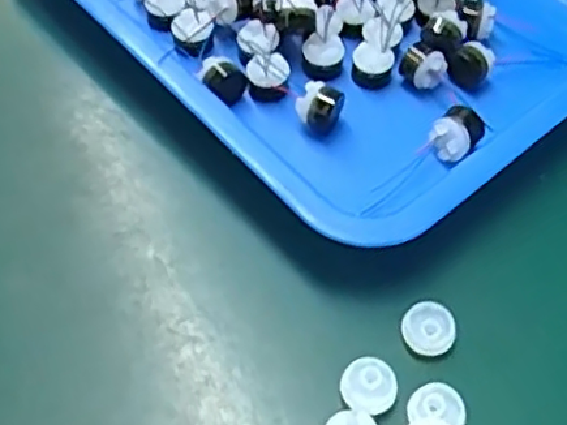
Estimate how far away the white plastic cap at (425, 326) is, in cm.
33.0
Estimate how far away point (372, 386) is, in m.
0.305
